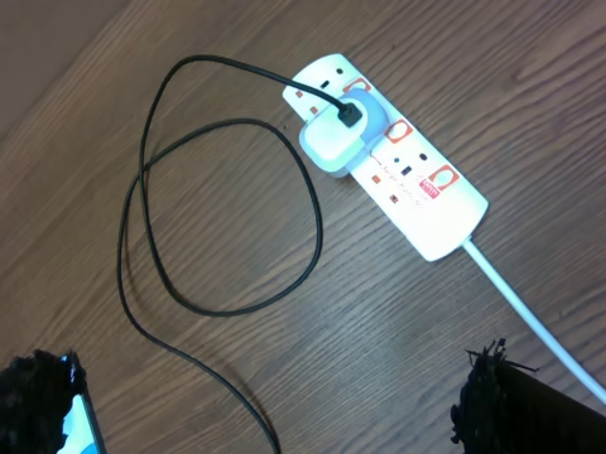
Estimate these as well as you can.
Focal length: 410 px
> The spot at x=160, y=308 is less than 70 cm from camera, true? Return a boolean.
true
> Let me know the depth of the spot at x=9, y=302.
The spot at x=9, y=302 is at a depth of 49.7 cm.
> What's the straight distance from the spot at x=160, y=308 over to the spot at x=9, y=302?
Straight-line distance, the spot at x=160, y=308 to the spot at x=9, y=302: 23.5 cm.
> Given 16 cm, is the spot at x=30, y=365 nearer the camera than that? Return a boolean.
true
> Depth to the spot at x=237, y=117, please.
From the viewpoint of this photo, the spot at x=237, y=117 is 42.7 cm away.
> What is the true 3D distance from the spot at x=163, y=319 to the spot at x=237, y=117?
In the real scene, the spot at x=163, y=319 and the spot at x=237, y=117 are separated by 22.9 cm, point to point.
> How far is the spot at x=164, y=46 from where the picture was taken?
The distance between the lens and the spot at x=164, y=46 is 46.6 cm.
